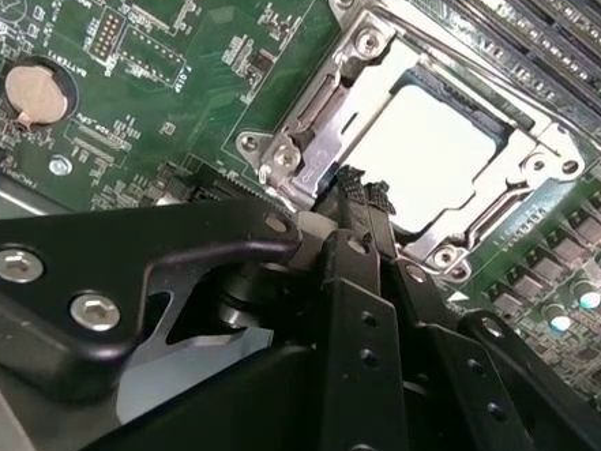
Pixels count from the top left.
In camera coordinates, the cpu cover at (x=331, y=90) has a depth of 17 cm.
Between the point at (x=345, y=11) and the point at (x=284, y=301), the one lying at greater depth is the point at (x=345, y=11).
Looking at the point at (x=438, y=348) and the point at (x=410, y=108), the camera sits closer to the point at (x=438, y=348).
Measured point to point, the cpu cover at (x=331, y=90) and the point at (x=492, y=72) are 5 cm apart.
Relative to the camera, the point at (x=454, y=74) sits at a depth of 16 cm.
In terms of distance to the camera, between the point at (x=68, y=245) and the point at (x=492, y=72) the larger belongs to the point at (x=492, y=72).
